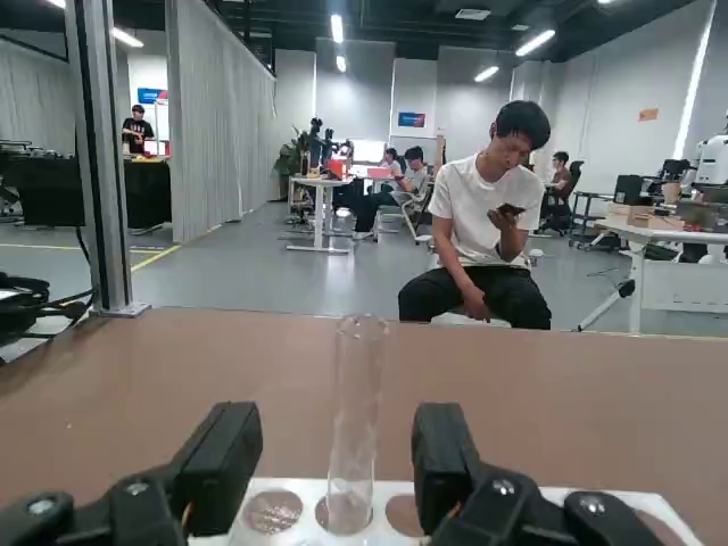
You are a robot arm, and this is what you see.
Compute the depth of the person at (482,228) in camera coordinates. I need it in metres. Return JSON.
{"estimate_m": 1.65}
I need the actual distance from the spot at pixel (212,40) to the spot at pixel (658,107), not the on-screen one. I need it in metres. Return JSON.
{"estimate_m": 5.18}
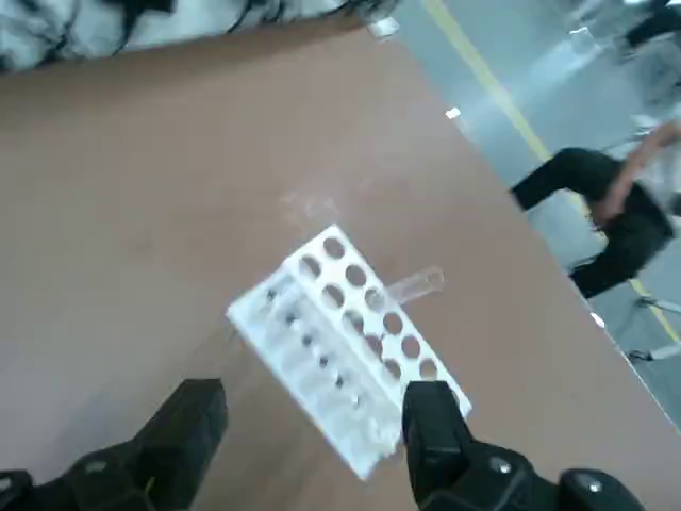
Compute the depth of the test tube at (417,283) in camera coordinates. I need it in metres. Return JSON.
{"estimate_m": 0.32}
I need the actual distance from the spot at pixel (9,301) to the test tube at (417,283), not the on-screen one. I need it in metres. Return JSON.
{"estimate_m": 0.32}
